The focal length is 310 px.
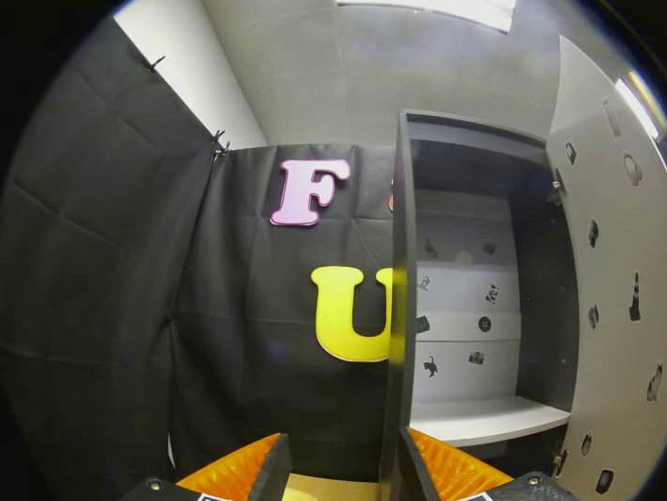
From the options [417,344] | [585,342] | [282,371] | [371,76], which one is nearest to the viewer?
[585,342]

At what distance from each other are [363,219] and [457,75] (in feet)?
5.93

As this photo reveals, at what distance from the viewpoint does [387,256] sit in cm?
93.6

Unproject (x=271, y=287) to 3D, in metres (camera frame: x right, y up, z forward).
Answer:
(-0.199, -0.131, 0.943)

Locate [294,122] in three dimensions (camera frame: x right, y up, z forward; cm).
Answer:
(-38.1, 142.7, 266.2)

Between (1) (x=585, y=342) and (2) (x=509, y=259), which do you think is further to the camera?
(2) (x=509, y=259)

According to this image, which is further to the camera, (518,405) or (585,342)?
(518,405)

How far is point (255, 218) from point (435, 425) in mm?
964

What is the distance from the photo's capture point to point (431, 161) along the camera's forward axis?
2.062 feet

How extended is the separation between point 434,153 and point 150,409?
1228 millimetres

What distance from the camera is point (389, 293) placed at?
2.850ft

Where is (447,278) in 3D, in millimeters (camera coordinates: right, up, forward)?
(281, -74, 697)

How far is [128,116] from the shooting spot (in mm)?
769

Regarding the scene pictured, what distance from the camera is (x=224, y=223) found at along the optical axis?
112.2 centimetres

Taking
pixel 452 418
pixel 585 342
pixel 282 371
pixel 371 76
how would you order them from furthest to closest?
pixel 371 76 → pixel 282 371 → pixel 452 418 → pixel 585 342

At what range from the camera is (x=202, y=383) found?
836 millimetres

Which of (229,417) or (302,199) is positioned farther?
(302,199)

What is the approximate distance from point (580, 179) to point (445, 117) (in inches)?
12.19

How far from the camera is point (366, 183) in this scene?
3.680 ft

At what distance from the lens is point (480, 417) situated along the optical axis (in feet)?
1.38

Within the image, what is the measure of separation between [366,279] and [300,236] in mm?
292

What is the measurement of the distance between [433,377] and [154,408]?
946mm

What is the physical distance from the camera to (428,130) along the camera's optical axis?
550mm
